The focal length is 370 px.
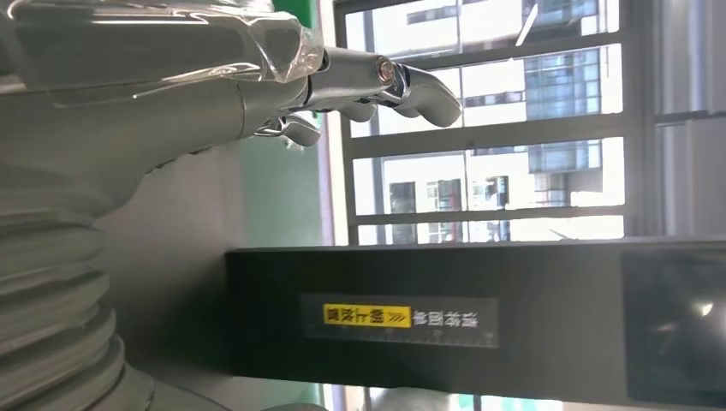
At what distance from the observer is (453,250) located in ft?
1.148

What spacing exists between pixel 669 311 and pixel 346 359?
293mm

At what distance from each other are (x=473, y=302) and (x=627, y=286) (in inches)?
5.05

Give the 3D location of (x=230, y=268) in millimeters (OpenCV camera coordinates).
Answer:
(-158, 70, 433)

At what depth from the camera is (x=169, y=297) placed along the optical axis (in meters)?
0.352

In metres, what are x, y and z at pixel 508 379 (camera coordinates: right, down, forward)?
(0.132, 0.157, 0.336)

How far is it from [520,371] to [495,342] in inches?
1.32

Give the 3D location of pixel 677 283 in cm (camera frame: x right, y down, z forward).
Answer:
(25.5, 6.1, 29.8)

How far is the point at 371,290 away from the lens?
0.373 meters

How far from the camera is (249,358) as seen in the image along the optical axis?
42.8 centimetres

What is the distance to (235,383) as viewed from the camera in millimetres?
434

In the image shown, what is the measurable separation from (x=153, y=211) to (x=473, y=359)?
1.077ft

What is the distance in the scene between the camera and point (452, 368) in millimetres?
351

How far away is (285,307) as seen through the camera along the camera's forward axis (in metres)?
0.408

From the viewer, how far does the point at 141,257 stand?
32.3 cm

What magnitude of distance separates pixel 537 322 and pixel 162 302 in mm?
345

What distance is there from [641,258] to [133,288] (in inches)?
16.96

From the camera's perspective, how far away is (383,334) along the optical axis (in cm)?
37.0
